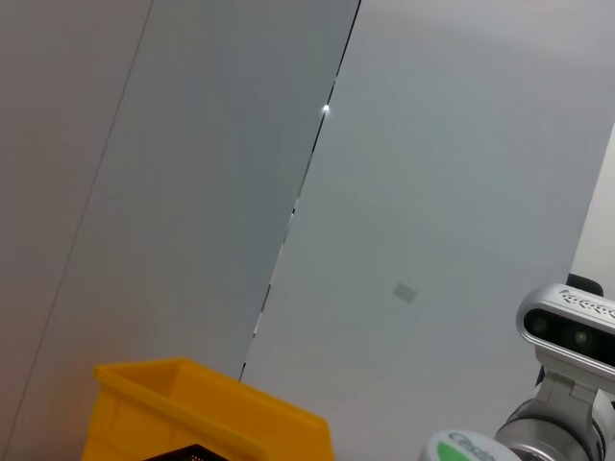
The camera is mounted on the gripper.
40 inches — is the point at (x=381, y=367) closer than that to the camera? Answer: Yes.
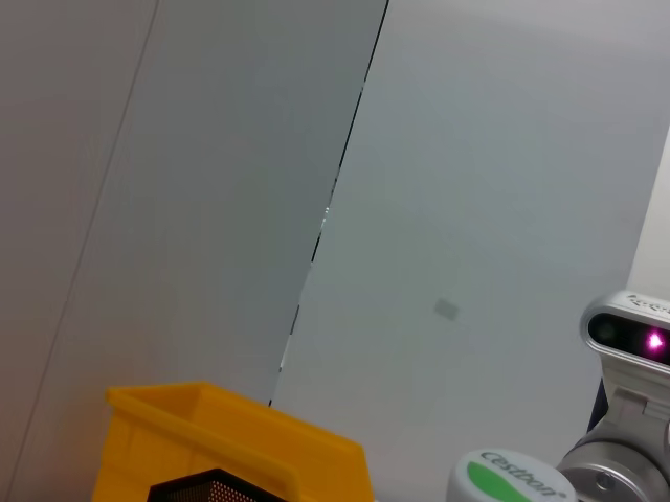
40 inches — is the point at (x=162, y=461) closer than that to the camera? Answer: Yes.
